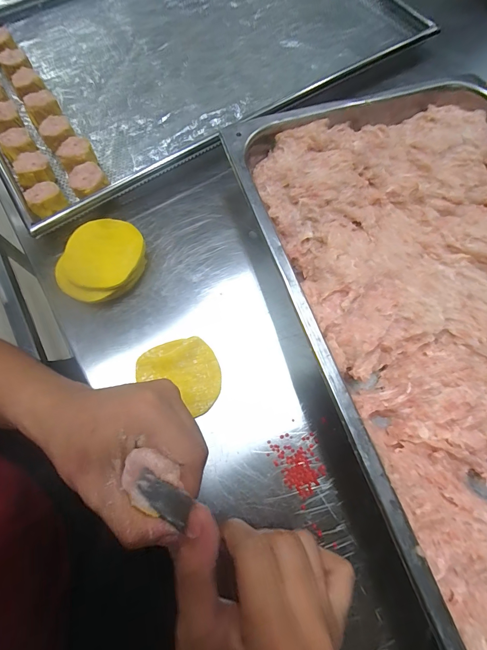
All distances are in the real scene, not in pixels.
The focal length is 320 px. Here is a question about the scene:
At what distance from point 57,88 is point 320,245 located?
438mm

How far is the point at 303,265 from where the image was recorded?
0.319m

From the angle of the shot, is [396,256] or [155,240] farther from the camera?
[155,240]

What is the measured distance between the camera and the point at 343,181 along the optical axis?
310mm

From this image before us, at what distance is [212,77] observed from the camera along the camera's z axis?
434 millimetres

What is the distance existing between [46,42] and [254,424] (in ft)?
2.070

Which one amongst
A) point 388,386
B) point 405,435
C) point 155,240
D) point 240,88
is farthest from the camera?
point 240,88

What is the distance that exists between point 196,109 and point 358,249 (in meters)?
0.294

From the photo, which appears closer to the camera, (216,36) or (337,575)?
(337,575)

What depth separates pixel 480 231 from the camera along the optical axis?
30.0cm

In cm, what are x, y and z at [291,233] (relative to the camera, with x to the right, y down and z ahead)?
(4.8, -9.3, 31.4)

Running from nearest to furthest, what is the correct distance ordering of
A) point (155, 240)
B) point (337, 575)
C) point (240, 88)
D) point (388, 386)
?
point (337, 575) < point (388, 386) < point (155, 240) < point (240, 88)

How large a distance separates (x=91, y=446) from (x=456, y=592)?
255 millimetres

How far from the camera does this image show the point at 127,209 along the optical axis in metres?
0.369

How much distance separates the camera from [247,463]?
280 mm

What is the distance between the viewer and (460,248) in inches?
11.75

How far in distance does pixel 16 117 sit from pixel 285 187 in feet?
1.164

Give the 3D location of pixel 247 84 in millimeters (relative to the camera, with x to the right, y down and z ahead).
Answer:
(6, -335, 423)

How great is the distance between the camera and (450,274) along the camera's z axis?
29.5cm

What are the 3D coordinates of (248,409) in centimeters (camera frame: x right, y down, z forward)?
(0.5, 7.6, 30.2)

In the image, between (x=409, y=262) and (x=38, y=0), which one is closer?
(x=409, y=262)

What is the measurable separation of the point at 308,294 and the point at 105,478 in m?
0.214

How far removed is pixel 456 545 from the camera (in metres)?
0.230
